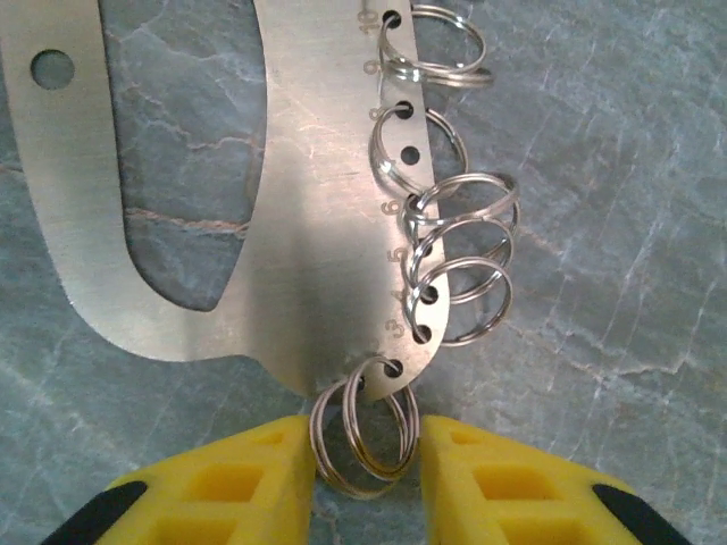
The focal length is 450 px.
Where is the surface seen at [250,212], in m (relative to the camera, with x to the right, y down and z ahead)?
(-0.025, -0.012, 0.094)

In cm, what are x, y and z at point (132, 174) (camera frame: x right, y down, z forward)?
(-4.9, -2.0, 9.1)

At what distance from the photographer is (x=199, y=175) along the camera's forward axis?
93 mm

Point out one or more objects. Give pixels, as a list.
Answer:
- keyring (417, 241)

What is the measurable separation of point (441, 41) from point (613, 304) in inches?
2.91

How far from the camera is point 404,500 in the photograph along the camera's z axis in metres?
0.098

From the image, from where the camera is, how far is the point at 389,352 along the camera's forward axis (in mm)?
97

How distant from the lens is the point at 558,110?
0.104m

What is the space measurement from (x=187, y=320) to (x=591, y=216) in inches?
3.72

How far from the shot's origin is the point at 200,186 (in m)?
0.093

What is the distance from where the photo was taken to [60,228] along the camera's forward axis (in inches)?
3.49

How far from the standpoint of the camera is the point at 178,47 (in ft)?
0.304

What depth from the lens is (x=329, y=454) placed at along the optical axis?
96 mm

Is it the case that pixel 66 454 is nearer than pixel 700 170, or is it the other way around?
pixel 66 454

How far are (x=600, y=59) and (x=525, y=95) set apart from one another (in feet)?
0.072

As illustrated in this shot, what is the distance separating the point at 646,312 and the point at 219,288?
10.0 cm
